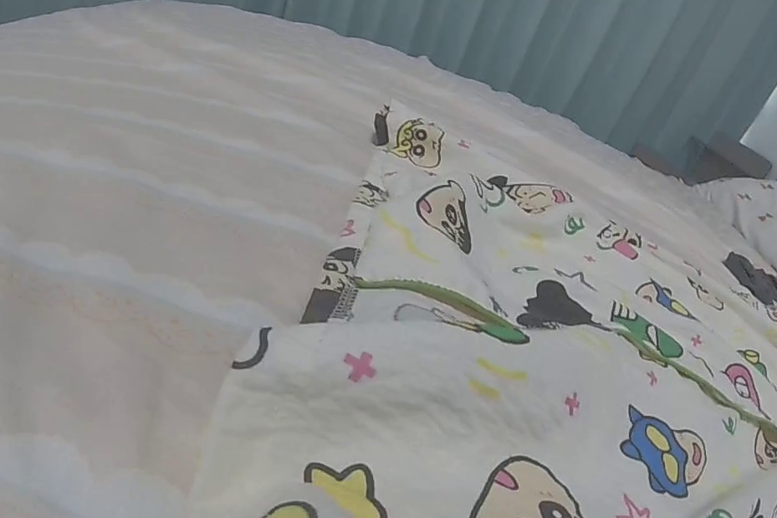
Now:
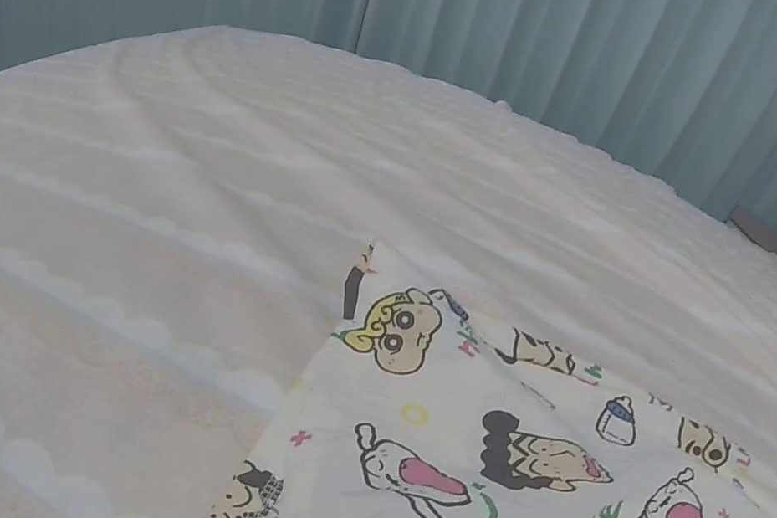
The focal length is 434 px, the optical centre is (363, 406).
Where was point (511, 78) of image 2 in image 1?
[426, 39]
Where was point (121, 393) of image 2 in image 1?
[245, 166]
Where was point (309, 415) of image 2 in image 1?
[378, 179]
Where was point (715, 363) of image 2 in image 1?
[626, 213]
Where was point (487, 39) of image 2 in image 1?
[404, 3]
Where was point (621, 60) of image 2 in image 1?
[526, 17]
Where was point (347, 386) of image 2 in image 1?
[394, 171]
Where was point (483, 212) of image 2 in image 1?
[436, 116]
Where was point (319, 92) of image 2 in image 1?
[276, 42]
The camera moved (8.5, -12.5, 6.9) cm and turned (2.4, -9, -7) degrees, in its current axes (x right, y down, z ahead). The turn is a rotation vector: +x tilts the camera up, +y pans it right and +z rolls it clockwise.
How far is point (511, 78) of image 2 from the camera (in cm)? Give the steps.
Same point in image 1: (426, 39)
Lens distortion: too large to triangulate
Depth ≈ 99.7 cm
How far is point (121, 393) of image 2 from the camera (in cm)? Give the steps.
Same point in image 1: (245, 166)
Lens distortion: too large to triangulate
Depth ≈ 16.4 cm
